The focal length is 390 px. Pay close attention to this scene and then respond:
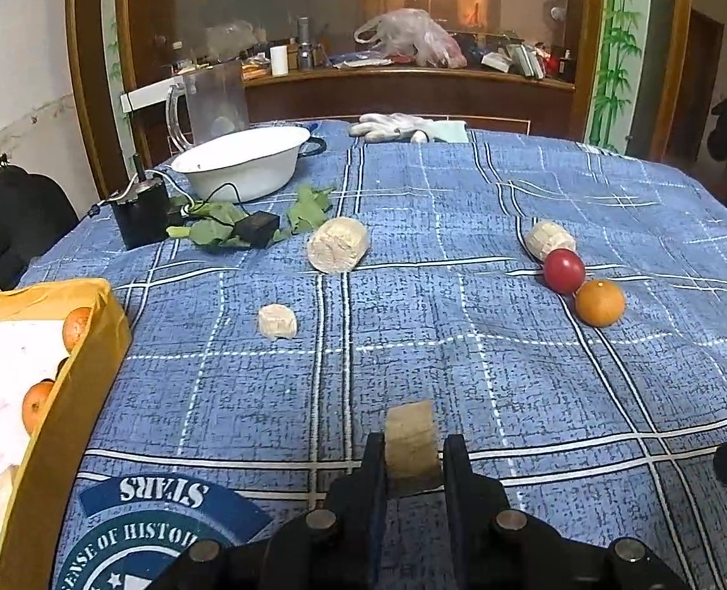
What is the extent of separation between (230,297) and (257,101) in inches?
30.80

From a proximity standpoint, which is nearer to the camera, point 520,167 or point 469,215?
point 469,215

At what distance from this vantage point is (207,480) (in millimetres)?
151

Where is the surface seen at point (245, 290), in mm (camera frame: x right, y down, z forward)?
(-80, -5, 255)

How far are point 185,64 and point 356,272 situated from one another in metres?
1.182

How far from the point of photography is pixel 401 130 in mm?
506

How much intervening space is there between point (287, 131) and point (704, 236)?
1.594 feet

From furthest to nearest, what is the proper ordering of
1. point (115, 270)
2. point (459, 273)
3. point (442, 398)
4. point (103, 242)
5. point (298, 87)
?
point (298, 87) > point (103, 242) > point (115, 270) > point (459, 273) > point (442, 398)

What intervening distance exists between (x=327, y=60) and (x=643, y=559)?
3.643ft

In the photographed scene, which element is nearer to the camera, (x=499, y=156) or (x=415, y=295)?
(x=415, y=295)

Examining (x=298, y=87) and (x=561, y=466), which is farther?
(x=298, y=87)

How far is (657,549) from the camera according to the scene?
0.327ft

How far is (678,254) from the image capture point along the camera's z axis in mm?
281

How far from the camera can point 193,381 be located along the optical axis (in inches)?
7.81

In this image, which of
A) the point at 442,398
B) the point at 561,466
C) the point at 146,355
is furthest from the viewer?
the point at 146,355

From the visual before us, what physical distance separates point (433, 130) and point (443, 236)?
27.5cm

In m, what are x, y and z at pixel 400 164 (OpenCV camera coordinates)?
(0.039, -0.152, 0.433)

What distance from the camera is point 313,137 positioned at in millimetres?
543

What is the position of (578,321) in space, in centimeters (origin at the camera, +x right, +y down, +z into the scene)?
(13.3, 1.4, 21.6)

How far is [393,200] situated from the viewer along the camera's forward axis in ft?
1.171

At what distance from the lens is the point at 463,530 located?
7.0 centimetres

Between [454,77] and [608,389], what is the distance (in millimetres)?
809

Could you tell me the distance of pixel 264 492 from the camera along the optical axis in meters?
0.146
